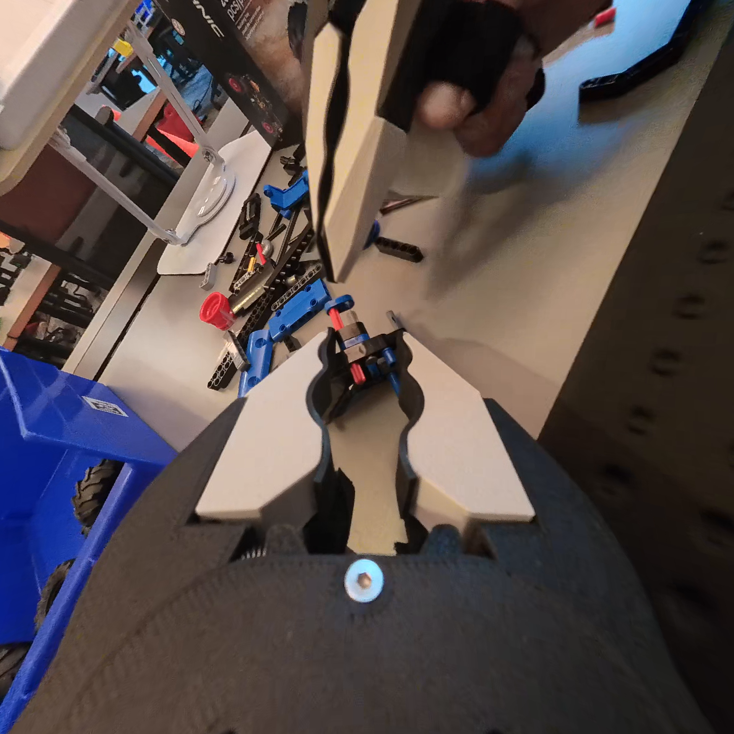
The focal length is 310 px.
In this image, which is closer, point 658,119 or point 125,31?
point 658,119

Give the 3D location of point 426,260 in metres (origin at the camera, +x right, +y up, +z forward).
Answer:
(0.038, 0.068, 0.197)

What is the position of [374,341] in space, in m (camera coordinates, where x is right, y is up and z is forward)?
(0.003, 0.011, 0.139)

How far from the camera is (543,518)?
0.062m

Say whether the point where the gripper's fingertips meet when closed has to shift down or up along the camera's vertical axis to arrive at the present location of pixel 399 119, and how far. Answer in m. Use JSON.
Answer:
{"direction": "up", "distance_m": 0.071}

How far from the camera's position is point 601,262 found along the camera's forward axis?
0.467ft

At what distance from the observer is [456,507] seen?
0.209 feet

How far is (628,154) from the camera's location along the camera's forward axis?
0.153 meters

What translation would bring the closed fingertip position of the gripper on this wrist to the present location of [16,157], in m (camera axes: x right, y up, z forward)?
(-0.277, 0.150, 0.091)

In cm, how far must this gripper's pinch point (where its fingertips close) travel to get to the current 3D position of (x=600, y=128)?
16.9

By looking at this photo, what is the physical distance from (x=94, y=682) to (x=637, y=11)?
13.43 inches

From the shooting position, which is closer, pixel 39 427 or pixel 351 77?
pixel 351 77

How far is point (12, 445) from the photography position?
13.67 inches

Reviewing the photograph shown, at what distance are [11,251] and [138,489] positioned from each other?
1530 mm

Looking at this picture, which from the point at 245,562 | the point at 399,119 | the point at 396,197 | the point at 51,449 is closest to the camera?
the point at 245,562

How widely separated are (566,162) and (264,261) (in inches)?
9.51

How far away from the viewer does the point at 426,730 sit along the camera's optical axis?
0.119 ft

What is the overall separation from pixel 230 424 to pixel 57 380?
1.148ft

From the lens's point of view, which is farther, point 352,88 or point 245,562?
point 352,88

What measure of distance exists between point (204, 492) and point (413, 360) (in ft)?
0.245

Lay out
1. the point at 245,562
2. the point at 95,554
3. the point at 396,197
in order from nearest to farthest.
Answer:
the point at 245,562 → the point at 396,197 → the point at 95,554

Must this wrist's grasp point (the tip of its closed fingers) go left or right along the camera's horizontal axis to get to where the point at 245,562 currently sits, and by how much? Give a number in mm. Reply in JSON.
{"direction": "left", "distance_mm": 20}

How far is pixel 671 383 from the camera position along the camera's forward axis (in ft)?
0.330

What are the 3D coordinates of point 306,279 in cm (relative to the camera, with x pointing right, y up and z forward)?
(-4.7, 6.9, 24.2)

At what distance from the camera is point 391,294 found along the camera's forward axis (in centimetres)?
20.2

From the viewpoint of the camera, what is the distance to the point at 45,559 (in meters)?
0.315

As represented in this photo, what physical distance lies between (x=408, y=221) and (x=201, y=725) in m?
0.237
